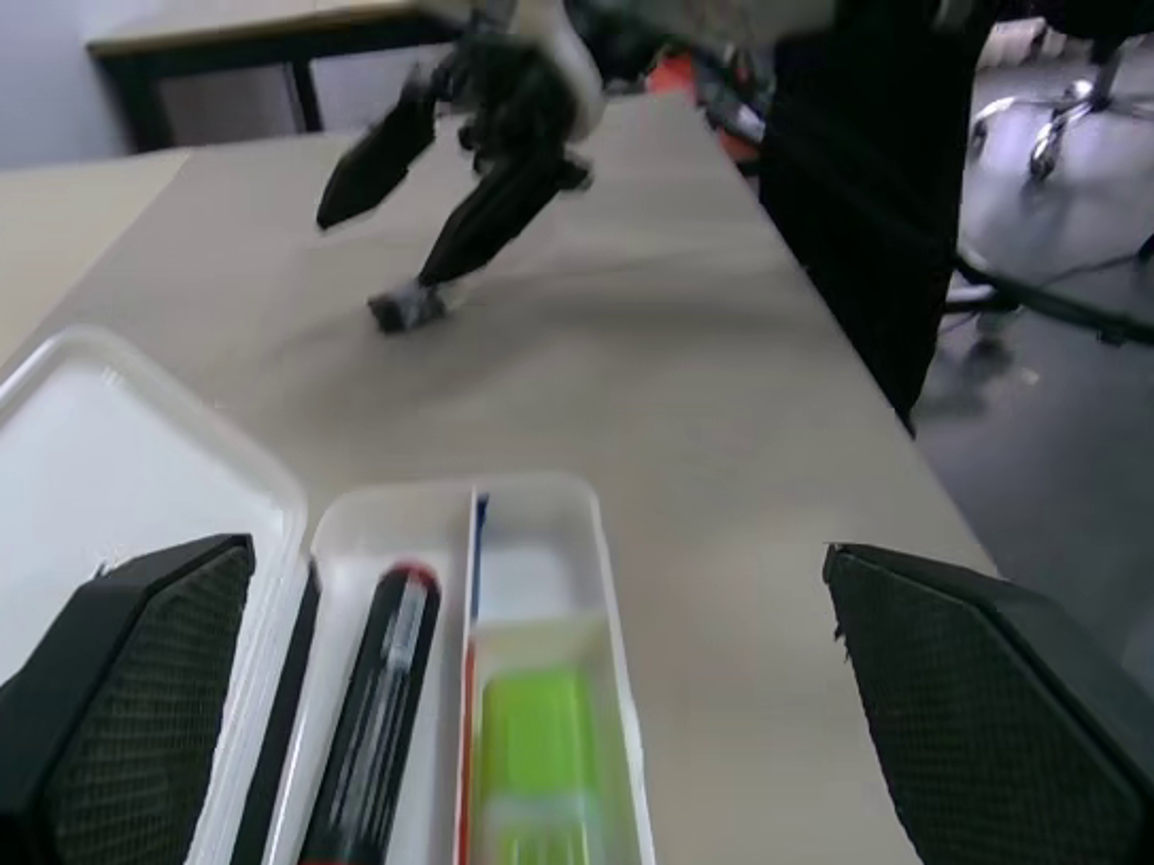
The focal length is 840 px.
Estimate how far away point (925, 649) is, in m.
0.080
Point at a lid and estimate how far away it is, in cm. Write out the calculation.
Position in the image: (536, 713)
Edges: (483, 733), (591, 733)
Size in the image = 591 − 483 = 108 px
Physical size ≈ 2.7 cm
Distance from the camera = focal length × physical size / size in the image = 840 × 2.7 / 108 = 21.0 cm
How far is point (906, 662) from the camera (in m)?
0.084
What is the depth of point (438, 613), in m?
0.251
